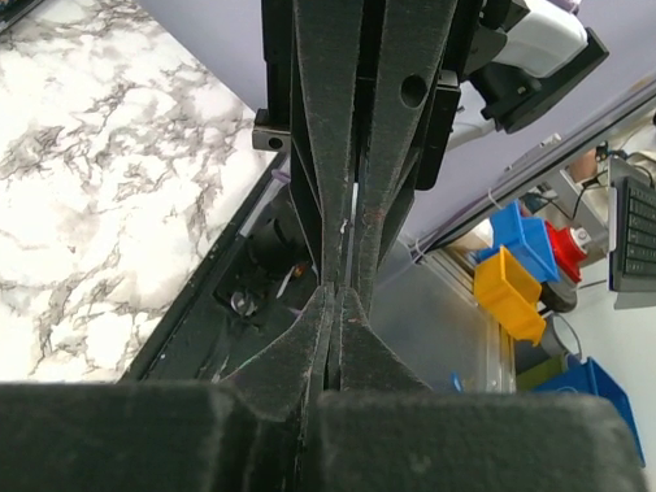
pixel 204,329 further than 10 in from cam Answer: Yes
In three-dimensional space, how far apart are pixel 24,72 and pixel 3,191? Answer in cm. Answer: 16.6
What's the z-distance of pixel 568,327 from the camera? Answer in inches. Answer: 108.5
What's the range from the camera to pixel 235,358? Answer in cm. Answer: 56.4
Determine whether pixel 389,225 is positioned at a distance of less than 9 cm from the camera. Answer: No
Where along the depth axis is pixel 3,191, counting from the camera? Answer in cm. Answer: 48.6
